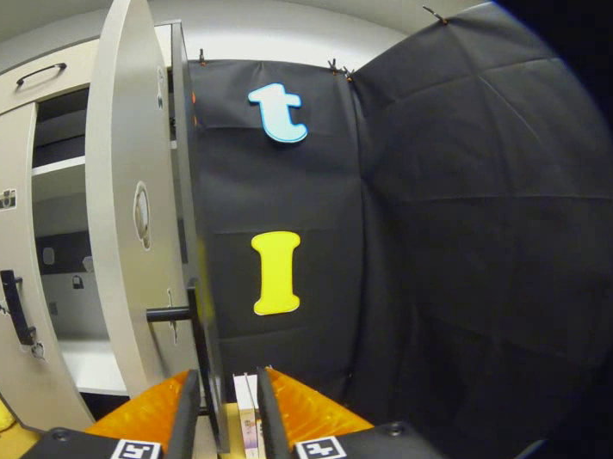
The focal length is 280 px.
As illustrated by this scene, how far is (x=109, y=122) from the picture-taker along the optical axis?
108mm

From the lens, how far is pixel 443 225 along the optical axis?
28.31 inches

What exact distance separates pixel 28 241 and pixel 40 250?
1.214 ft

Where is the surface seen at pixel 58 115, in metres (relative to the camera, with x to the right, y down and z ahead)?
(-0.459, -0.281, 0.335)

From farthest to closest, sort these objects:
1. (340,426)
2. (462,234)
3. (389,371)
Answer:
(389,371), (462,234), (340,426)

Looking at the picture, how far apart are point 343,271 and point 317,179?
380 mm

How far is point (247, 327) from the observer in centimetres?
85.0

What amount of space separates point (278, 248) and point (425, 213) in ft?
1.597

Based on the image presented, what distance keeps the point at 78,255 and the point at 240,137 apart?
0.651 meters

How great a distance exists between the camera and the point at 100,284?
0.347 ft

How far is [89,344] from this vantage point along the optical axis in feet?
1.532

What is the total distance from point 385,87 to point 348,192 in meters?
0.485

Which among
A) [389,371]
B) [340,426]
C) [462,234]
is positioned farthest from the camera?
[389,371]

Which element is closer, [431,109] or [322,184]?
[431,109]

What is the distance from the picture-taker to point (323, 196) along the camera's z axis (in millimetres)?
967

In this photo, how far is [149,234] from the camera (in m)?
0.181

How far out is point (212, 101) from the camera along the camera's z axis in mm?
824

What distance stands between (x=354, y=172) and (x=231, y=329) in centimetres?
77.7

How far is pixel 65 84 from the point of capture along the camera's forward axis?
0.271 metres

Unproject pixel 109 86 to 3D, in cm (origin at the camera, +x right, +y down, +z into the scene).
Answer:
(-10.1, -9.7, 10.6)

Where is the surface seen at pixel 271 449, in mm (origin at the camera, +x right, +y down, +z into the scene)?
(-4, 83, 64)

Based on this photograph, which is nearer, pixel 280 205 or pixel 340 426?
pixel 340 426

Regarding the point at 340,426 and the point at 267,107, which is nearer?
the point at 340,426
